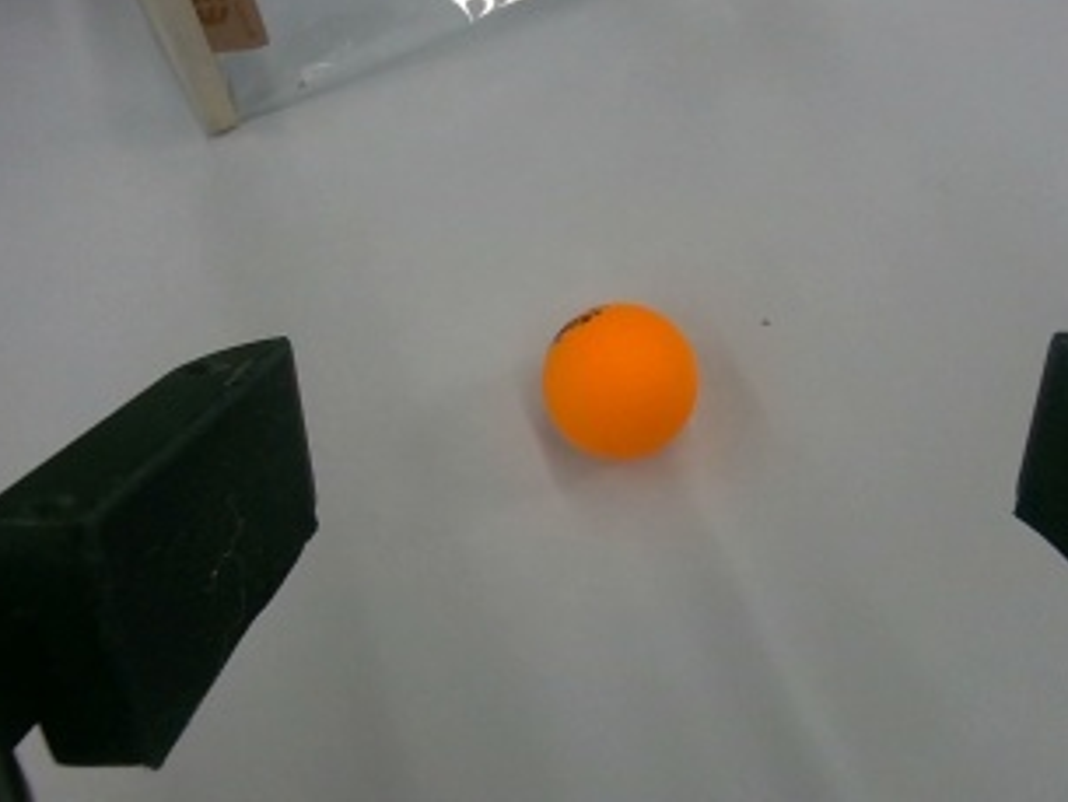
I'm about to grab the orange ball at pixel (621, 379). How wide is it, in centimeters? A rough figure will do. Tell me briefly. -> The true width of the orange ball at pixel (621, 379) is 4 centimeters.
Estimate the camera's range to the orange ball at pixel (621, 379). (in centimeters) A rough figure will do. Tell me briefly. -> The orange ball at pixel (621, 379) appears at a camera distance of 18 centimeters.
